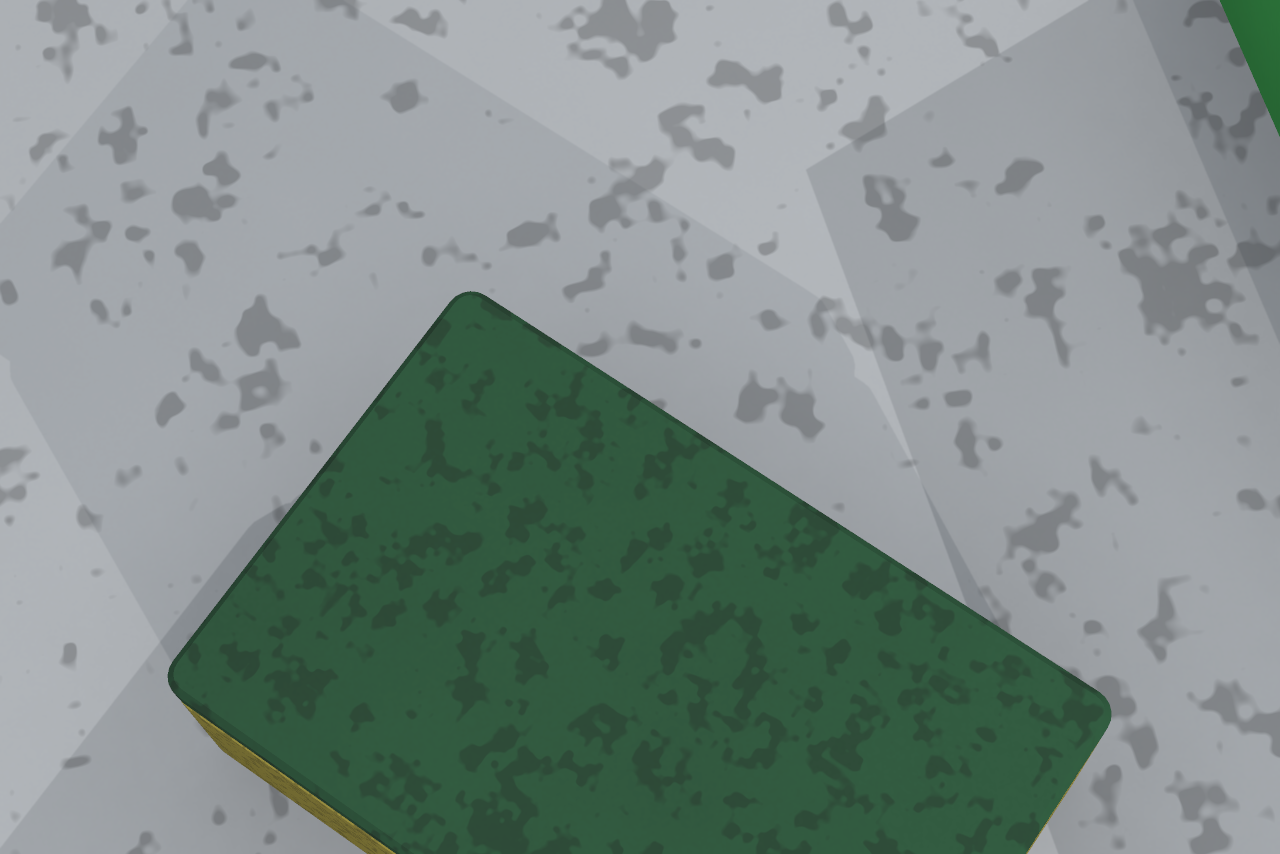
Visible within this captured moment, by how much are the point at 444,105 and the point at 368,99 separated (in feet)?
0.041

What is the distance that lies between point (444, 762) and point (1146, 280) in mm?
140

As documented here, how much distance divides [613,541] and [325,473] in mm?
42

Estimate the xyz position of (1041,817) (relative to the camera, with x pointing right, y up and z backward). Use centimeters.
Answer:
(5.3, -5.2, -34.6)

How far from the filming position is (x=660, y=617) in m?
0.356

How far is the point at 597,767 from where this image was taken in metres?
0.349

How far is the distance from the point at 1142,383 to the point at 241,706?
14.9 centimetres

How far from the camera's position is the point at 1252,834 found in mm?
382

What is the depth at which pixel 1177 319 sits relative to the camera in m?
0.409

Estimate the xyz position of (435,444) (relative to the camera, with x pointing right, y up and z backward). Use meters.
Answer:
(-0.029, -0.002, -0.365)

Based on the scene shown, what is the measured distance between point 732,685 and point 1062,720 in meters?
0.044

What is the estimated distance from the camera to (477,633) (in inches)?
14.02

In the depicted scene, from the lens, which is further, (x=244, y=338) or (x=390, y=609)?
(x=244, y=338)

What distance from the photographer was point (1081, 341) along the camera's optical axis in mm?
409

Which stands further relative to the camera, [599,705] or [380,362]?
[380,362]

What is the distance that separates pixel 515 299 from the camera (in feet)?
1.358

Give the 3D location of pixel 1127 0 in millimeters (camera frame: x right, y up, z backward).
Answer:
(80, 70, -428)

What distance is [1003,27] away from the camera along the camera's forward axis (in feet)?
1.402

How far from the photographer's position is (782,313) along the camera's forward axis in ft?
1.351

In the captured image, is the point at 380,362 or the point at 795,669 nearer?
the point at 795,669

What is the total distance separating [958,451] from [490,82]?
0.322 feet
